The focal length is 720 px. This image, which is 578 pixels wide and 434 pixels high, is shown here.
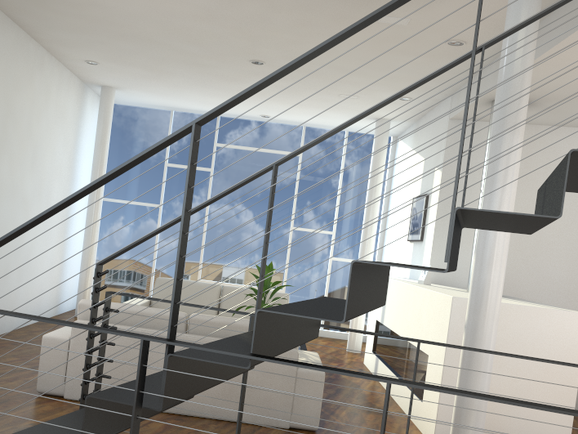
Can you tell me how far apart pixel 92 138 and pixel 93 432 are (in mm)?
6231

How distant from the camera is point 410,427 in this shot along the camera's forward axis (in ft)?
14.5

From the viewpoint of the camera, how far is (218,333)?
13.3ft

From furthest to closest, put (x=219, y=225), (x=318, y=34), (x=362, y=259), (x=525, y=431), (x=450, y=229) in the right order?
1. (x=219, y=225)
2. (x=362, y=259)
3. (x=318, y=34)
4. (x=525, y=431)
5. (x=450, y=229)

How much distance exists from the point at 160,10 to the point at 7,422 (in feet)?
8.89

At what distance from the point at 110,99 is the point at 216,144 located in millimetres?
1481

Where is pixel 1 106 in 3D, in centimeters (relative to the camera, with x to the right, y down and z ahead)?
(-212, -81, 525)

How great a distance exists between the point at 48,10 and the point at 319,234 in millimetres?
4400

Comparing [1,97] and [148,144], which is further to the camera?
[148,144]

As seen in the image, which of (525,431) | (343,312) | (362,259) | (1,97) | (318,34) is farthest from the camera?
(362,259)

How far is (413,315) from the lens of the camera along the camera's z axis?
16.3 ft

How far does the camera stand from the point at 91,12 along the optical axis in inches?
193

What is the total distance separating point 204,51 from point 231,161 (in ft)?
9.80

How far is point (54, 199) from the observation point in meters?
6.79

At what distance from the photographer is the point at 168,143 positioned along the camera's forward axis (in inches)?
83.2

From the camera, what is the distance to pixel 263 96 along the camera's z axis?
23.1 ft

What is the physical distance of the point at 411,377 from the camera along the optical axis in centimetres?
480

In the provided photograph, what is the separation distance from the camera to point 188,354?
2.07 meters

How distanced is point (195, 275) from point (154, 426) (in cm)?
483

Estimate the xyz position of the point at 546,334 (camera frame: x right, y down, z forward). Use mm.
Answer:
(1423, 654, 4085)

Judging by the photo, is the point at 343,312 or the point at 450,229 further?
the point at 343,312

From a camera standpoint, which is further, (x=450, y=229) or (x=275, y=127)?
(x=275, y=127)

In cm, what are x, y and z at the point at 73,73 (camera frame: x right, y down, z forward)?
(-208, -139, 696)
